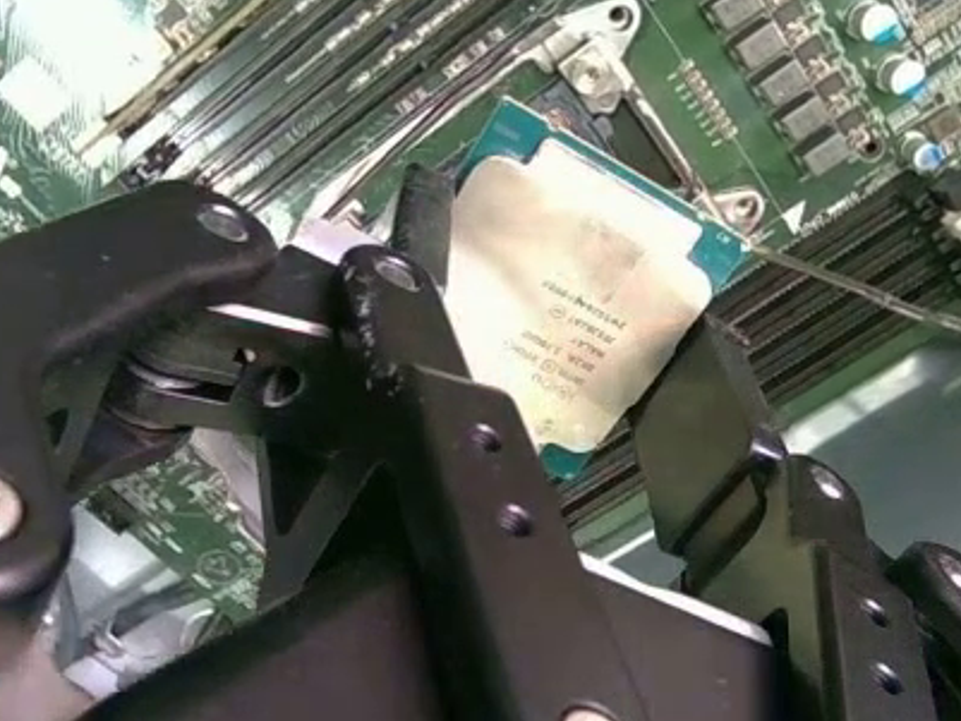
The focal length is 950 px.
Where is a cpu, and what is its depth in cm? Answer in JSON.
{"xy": [602, 252], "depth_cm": 14.3}
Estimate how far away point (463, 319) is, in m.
0.15
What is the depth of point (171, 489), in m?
0.27
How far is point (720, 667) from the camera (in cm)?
8.6
